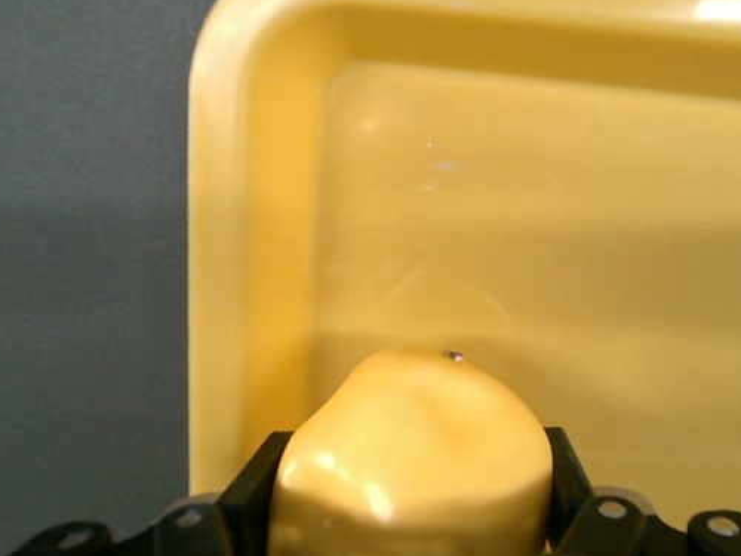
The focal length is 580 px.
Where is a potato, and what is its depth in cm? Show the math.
Pixel: (409, 479)
Edges: (276, 481), (552, 481)
Size in the image = 552 − 276 = 276 px
True size ≈ 6.0 cm
Distance = focal length × true size ÷ size in the image = 580 × 6.0 ÷ 276 = 12.6 cm
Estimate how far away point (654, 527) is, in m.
0.112
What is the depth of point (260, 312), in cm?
15.4
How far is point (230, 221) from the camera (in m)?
0.142
